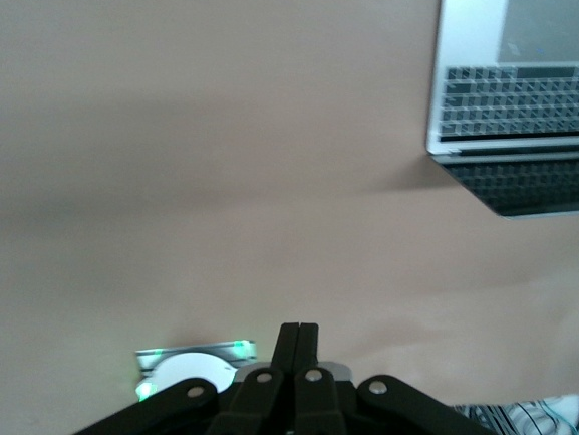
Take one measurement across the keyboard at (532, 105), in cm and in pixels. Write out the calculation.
True size ≈ 10.0 cm
Edge pixels: (532, 67), (533, 137)
Size in the image = √((533 − 532)² + (137 − 67)²) = 70 px
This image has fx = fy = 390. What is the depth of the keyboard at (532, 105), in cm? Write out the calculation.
Distance from the camera = focal length × true size / size in the image = 390 × 10.0 / 70 = 55.7 cm
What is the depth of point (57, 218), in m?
0.54
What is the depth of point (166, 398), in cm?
10.6
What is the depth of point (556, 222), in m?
0.65
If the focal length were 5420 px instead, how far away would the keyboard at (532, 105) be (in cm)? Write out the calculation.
Distance from the camera = focal length × true size / size in the image = 5420 × 10.0 / 70 = 774.3 cm
